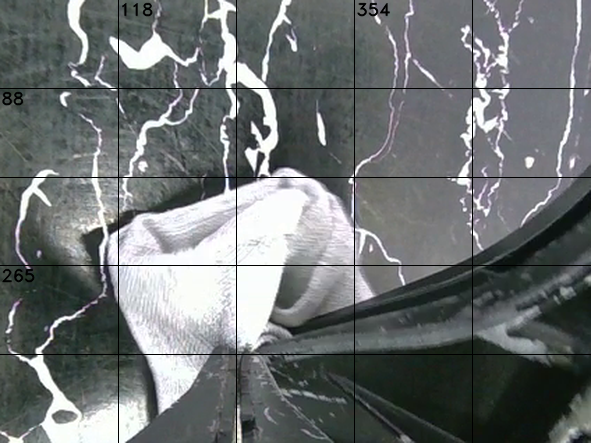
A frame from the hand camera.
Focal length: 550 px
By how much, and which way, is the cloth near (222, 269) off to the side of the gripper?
6 mm left
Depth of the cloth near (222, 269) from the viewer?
~143 mm
